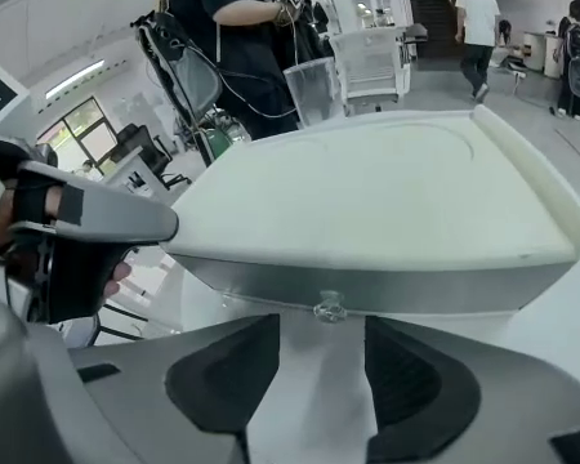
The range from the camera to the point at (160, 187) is 850 millimeters.
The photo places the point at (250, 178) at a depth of 139 millimeters.
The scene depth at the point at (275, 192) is 118 millimeters.
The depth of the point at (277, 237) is 94 millimeters.
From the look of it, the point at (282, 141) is 165 millimeters from the camera.
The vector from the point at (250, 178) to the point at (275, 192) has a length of 32 millimeters.
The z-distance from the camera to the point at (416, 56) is 2529 millimeters.
